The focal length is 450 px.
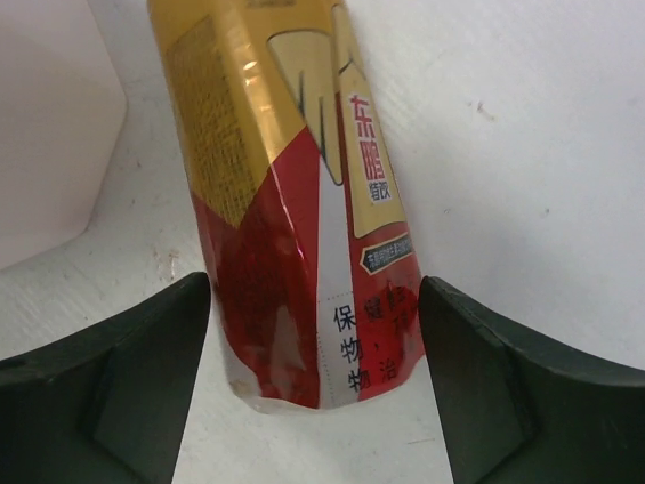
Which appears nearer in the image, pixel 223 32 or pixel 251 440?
pixel 223 32

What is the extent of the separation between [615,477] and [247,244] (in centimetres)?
9.5

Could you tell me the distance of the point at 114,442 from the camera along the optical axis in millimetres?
82

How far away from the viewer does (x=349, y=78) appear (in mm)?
132

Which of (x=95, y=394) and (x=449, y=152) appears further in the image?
(x=449, y=152)

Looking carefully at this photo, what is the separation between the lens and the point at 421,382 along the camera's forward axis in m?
0.198

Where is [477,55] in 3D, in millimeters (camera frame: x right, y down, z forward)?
(62, -74, 176)

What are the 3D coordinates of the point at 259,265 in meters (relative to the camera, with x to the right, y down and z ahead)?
(-0.017, 0.006, 0.124)

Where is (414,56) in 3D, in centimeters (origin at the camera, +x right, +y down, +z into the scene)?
(3.7, -7.5, 17.9)

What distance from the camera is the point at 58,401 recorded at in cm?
6.4

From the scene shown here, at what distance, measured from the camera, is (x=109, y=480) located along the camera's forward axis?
0.081 m

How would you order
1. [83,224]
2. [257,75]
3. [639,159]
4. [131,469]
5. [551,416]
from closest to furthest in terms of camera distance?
1. [551,416]
2. [131,469]
3. [257,75]
4. [639,159]
5. [83,224]

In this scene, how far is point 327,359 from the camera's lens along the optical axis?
12.3cm

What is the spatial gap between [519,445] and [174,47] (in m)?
0.130

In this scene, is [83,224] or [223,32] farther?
[83,224]

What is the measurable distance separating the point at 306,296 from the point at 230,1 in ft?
0.270

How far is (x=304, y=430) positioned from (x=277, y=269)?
0.117 metres

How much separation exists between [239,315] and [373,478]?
0.406ft

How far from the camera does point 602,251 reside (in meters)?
0.180

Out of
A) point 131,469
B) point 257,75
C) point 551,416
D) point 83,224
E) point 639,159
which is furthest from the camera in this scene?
point 83,224

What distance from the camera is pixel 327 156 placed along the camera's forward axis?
0.124 m

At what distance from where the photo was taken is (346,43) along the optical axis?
0.439ft

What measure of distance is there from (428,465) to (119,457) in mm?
158
